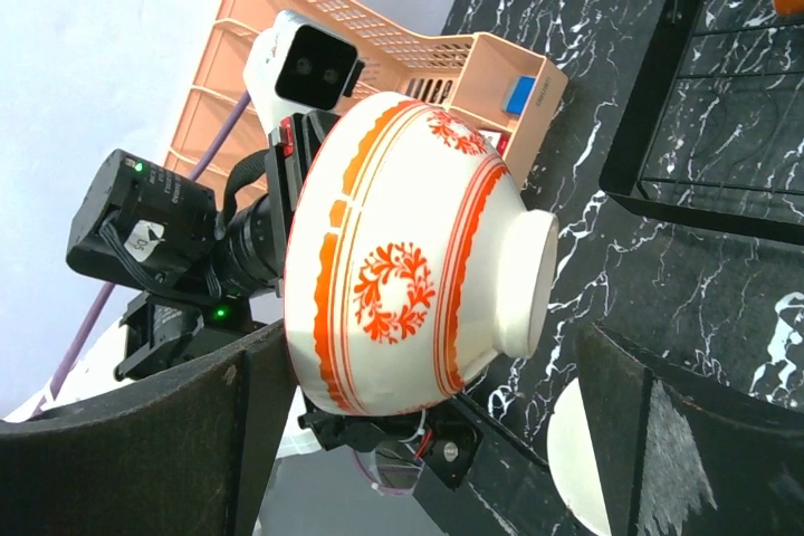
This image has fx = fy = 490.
Query: Give the depth of the dish rack seen at <775, 140> relative to the camera.
a) 36cm
b) 79cm
c) 17cm
Result: a
Query: Relative to the gripper, how far over to the left or right is the dish rack seen at <775, 140>?
a) right 25cm
b) left 25cm
Result: a
